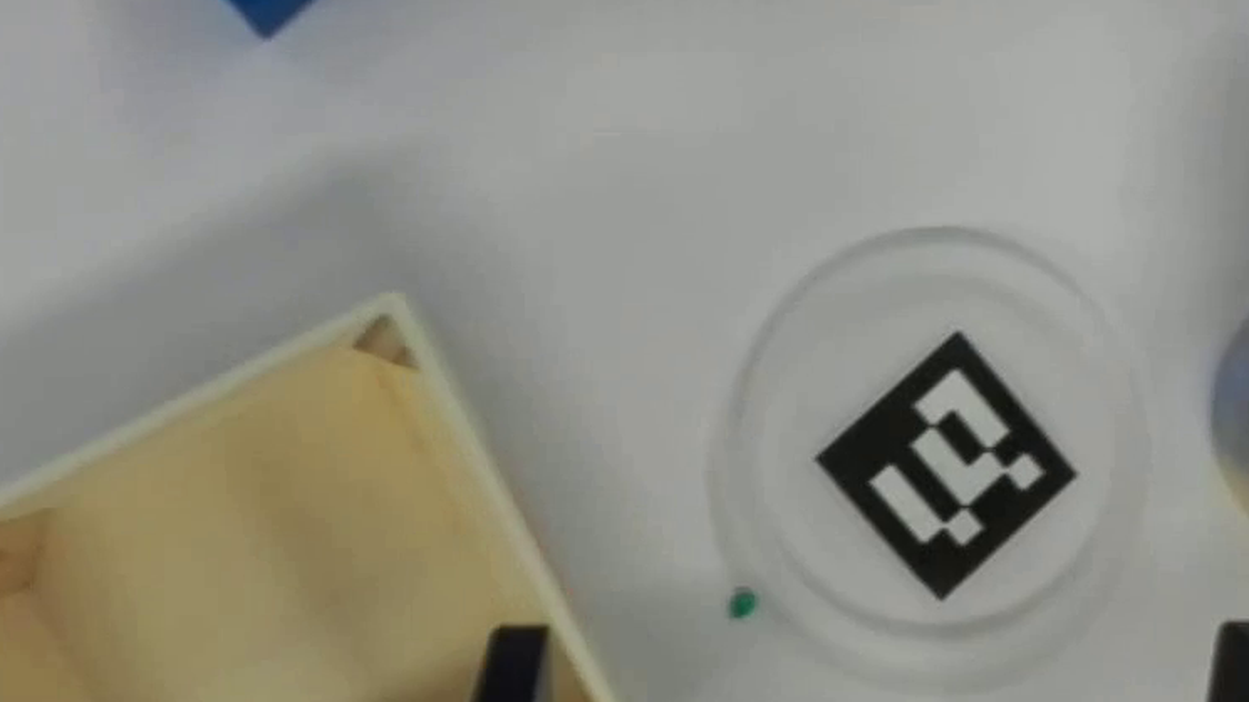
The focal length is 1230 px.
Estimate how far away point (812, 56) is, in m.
0.34
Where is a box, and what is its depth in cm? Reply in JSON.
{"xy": [203, 614], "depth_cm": 33.4}
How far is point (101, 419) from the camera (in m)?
0.33
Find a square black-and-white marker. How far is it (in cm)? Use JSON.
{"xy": [949, 466], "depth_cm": 35.5}
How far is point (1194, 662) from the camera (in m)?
0.37
